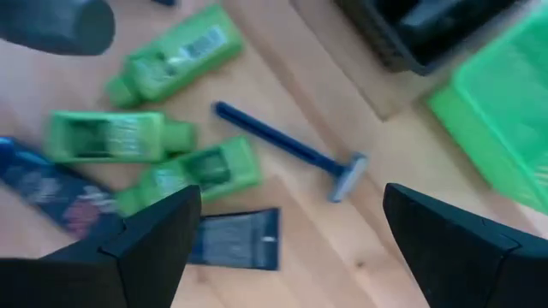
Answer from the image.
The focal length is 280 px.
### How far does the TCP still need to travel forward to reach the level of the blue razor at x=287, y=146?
It's 0.097 meters.

